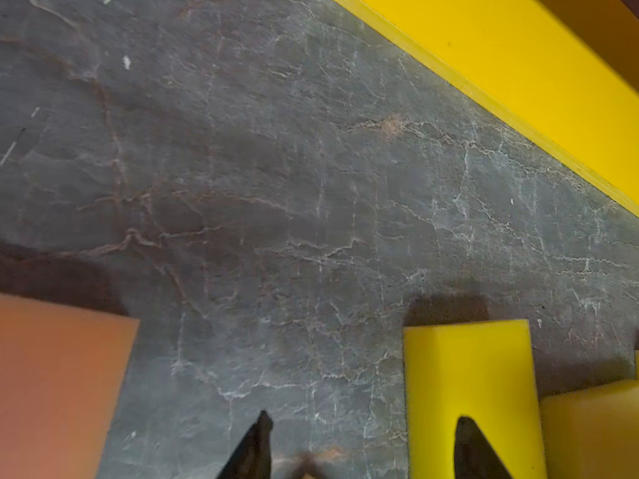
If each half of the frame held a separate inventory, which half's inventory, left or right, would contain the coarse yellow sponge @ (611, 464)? right
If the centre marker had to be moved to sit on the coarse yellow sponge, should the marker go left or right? right
